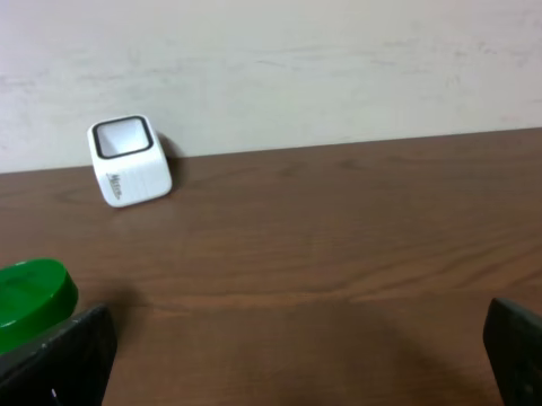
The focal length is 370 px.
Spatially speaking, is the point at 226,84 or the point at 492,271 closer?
the point at 492,271

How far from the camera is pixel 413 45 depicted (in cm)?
52.3

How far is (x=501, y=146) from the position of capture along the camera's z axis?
532 mm

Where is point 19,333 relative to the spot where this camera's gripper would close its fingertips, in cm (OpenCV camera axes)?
(-15.3, 4.2, 12.8)

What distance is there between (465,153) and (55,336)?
56.4cm

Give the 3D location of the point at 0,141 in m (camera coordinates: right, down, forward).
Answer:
(-0.437, -0.100, 0.618)

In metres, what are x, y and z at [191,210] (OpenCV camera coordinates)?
(-0.100, 0.009, 0.472)

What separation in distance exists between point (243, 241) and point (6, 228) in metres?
0.319

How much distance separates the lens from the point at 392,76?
546mm

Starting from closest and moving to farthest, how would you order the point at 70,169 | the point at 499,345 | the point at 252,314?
the point at 499,345, the point at 252,314, the point at 70,169

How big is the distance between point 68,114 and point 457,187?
0.583 meters

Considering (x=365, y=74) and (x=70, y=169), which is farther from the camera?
(x=70, y=169)

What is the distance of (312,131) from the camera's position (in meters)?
0.596

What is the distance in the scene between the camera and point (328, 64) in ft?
1.774

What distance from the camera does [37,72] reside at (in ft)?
1.834

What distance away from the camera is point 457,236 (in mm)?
366

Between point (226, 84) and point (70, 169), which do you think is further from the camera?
point (70, 169)

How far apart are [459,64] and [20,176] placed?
0.723 meters

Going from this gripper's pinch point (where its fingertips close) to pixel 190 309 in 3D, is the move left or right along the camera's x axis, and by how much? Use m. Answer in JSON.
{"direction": "left", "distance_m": 0.076}

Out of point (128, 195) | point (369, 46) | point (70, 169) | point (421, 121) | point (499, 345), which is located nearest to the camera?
point (499, 345)

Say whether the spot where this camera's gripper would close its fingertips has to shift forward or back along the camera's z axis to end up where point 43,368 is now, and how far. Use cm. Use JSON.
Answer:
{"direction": "back", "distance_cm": 2.3}

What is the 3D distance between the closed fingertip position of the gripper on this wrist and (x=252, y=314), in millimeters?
226

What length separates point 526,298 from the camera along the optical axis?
0.287m

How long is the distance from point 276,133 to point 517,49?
0.388m

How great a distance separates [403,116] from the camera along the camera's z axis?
57.9 centimetres

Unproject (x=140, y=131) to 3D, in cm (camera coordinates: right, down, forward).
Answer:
(-17.7, -9.8, 51.2)

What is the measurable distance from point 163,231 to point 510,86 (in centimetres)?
56.0
